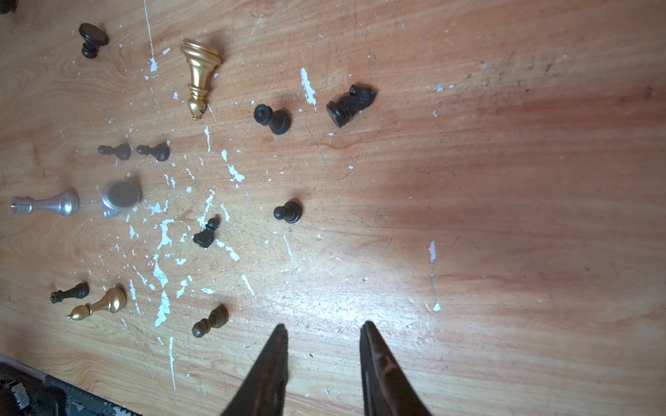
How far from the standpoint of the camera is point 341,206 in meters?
0.171

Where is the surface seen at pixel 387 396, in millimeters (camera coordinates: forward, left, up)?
(63, -17, -49)

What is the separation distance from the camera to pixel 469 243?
0.470 feet

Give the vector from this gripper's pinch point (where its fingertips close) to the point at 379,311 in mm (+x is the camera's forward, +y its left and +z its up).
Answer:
(68, -37, -20)

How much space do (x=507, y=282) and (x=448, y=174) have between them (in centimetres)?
6.8

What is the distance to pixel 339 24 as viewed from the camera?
16.8 centimetres

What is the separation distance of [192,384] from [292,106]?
0.261 m

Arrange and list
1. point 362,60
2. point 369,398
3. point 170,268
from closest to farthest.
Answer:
point 369,398 → point 362,60 → point 170,268

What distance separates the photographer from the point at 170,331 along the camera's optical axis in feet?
0.774

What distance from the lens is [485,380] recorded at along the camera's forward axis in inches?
5.60

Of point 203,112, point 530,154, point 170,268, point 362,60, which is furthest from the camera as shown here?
point 170,268

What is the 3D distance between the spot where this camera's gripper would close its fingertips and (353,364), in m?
0.099

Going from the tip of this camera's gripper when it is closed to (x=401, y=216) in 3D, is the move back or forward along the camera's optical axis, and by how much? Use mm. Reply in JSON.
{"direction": "forward", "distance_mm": 61}

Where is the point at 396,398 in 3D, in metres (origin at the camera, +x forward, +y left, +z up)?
(0.061, -0.018, -0.048)

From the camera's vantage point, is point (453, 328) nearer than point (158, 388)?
Yes

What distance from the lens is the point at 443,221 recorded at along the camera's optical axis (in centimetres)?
14.8

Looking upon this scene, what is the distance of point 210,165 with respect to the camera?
0.213 metres

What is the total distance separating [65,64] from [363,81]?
0.381 metres

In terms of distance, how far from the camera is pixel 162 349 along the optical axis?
0.791 ft

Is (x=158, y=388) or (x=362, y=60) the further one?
(x=158, y=388)

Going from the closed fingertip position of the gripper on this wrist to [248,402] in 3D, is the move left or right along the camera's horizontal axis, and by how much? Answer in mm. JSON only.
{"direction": "left", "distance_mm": 21}

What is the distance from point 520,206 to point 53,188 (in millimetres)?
500

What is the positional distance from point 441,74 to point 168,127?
0.791 feet

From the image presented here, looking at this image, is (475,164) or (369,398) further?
(475,164)

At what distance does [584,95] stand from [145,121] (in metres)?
0.344

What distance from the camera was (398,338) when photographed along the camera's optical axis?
6.29 inches

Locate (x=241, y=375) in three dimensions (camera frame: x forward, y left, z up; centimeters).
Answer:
(20.7, 7.5, -14.2)
